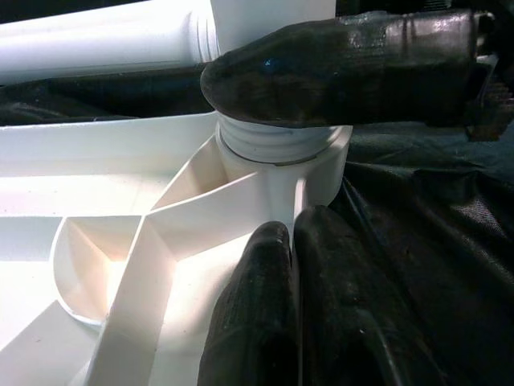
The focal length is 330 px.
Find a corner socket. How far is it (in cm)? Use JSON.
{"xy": [280, 160], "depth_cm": 12.2}
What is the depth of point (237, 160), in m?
0.129
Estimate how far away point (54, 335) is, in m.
0.107
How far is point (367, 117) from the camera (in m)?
0.083
